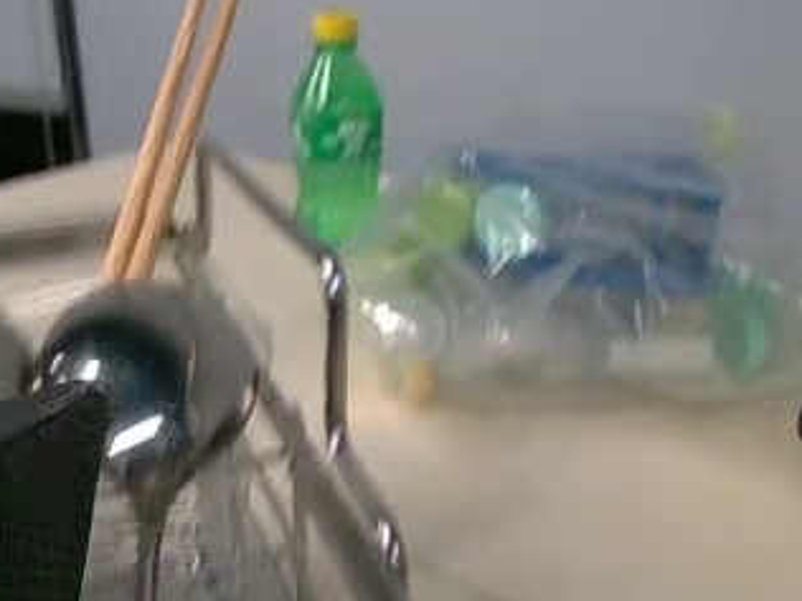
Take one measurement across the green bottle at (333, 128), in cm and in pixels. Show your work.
True span ≈ 5.6 cm
Opposite edges: (293, 128), (381, 128)
Span in the image = 381 - 293 = 88 px
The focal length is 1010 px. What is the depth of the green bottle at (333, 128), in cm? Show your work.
Distance from the camera = focal length * true span / span in the image = 1010 * 5.6 / 88 = 64.3 cm
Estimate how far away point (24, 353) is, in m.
0.203
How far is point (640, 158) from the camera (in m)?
0.534
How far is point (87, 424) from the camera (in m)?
0.093
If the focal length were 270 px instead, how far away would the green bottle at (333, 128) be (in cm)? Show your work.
Distance from the camera = focal length * true span / span in the image = 270 * 5.6 / 88 = 17.2 cm
